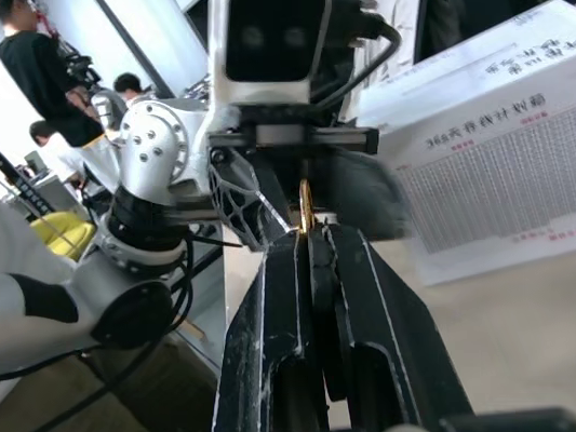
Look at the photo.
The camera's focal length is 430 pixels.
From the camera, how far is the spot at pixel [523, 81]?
0.266 m
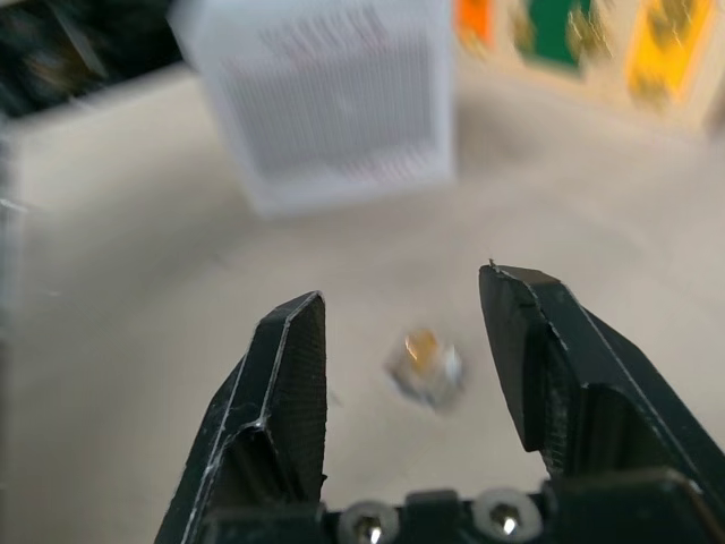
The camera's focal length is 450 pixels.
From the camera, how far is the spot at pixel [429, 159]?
0.330 m
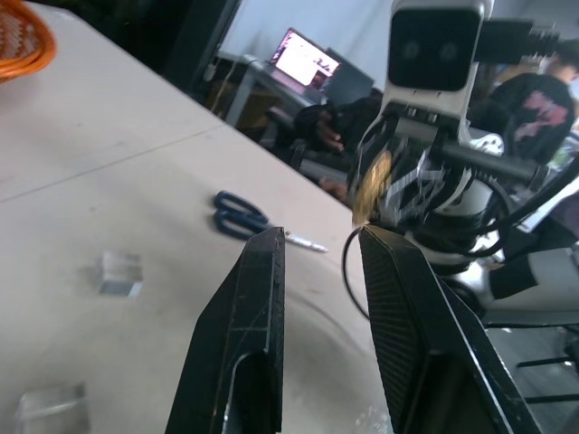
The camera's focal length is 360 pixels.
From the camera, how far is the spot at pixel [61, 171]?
0.336 m
